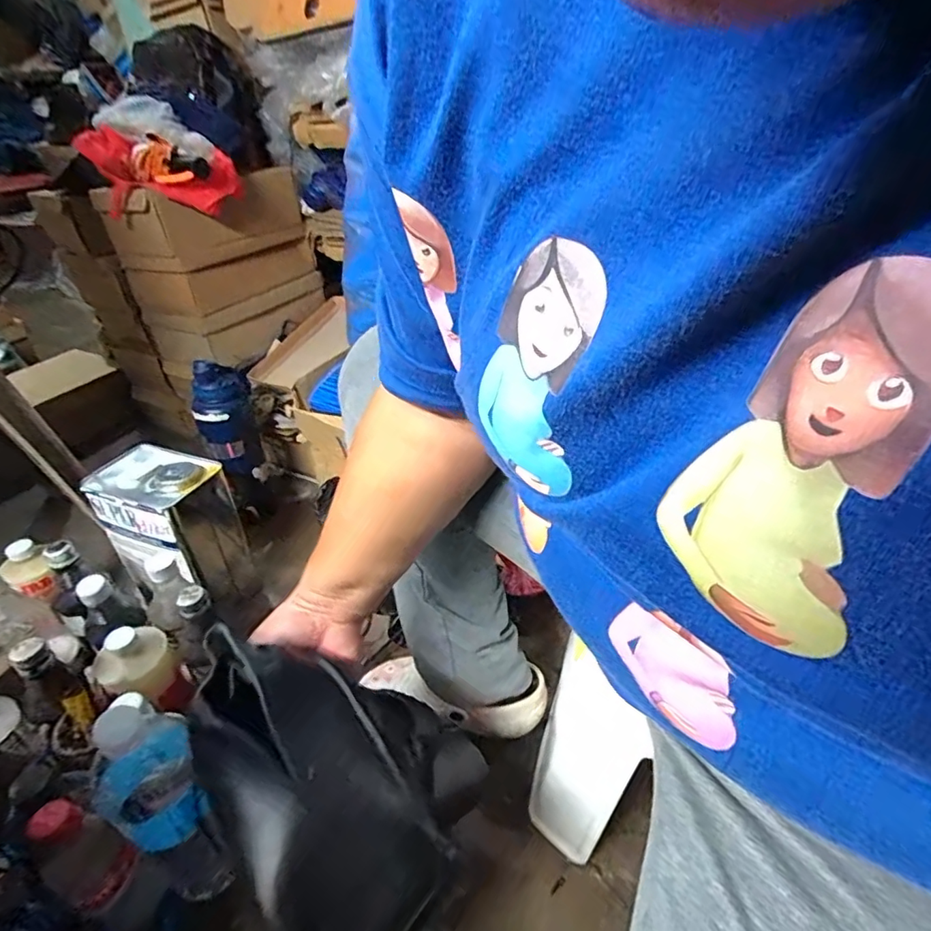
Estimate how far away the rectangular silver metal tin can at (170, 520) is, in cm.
77.6
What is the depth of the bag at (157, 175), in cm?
89.6
